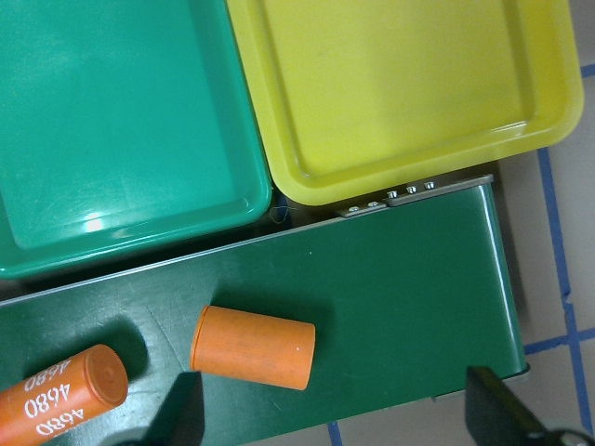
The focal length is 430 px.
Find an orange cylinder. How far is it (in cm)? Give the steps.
Position in the image: (71, 392)
Edge pixels: (44, 370), (72, 426)
Size in the image = √((72 − 44)² + (426 − 370)²) = 63 px
True size ≈ 4.4 cm
Depth = focal length × true size ÷ size in the image = 430 × 4.4 ÷ 63 = 30.0 cm
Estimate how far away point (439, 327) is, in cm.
32.4
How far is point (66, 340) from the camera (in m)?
0.32
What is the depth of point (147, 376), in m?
0.32
